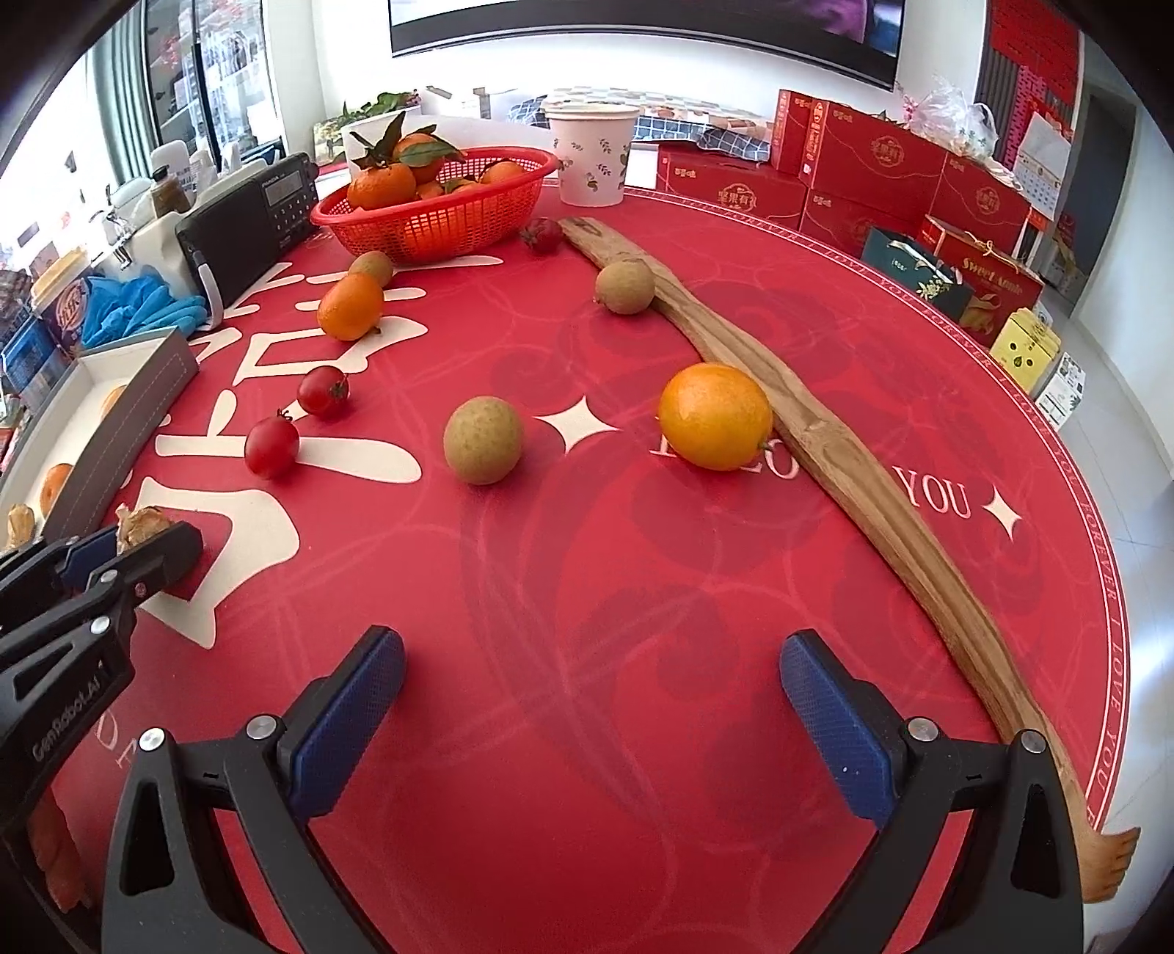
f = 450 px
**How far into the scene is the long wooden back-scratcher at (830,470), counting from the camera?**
0.140 meters.

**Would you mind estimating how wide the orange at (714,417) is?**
0.036 meters.

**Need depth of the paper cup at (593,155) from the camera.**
0.264 meters.

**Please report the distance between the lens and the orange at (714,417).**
0.128 meters.

